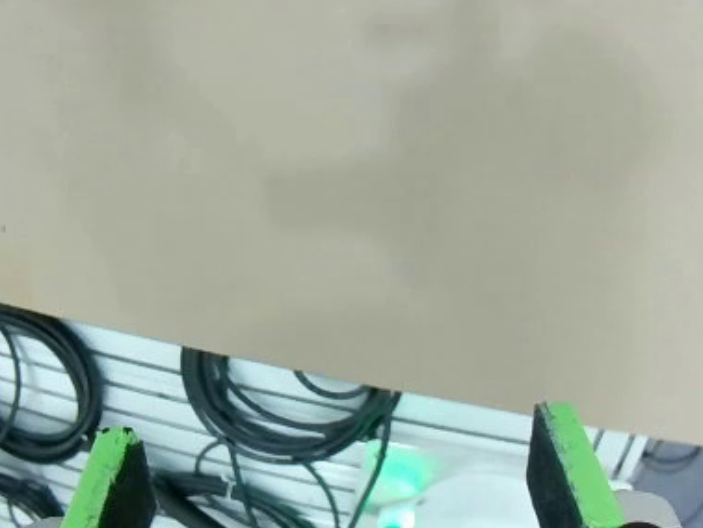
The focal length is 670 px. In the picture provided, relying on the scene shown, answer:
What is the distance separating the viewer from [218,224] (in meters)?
0.351

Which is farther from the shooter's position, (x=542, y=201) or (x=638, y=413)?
(x=638, y=413)

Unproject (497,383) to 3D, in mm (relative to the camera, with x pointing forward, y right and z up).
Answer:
(366, 81, -66)

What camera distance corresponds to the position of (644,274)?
330mm

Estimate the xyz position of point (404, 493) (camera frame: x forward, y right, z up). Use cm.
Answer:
(57.0, 4.8, -20.2)

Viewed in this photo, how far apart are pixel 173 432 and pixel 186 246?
295mm

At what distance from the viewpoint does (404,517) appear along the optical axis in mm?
553

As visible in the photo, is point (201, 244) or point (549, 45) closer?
point (549, 45)

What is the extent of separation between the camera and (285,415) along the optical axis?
22.18 inches

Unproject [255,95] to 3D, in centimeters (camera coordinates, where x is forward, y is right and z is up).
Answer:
(32.2, -4.7, 8.3)

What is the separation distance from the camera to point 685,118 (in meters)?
0.297

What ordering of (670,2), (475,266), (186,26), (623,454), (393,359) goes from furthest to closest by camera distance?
1. (623,454)
2. (393,359)
3. (475,266)
4. (186,26)
5. (670,2)

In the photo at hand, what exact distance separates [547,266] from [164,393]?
0.377 m

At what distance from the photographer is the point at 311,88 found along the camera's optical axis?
318mm

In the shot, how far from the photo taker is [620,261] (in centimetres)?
32.9

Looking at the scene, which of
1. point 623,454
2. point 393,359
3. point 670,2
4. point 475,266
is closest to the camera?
point 670,2

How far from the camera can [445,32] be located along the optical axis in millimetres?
300

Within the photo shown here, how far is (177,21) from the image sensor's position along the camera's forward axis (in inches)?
12.30

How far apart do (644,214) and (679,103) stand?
0.194 ft

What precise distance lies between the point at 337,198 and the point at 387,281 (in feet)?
0.169

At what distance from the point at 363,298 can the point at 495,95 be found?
0.412 ft

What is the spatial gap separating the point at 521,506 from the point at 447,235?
0.307 m

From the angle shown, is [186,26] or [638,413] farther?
[638,413]
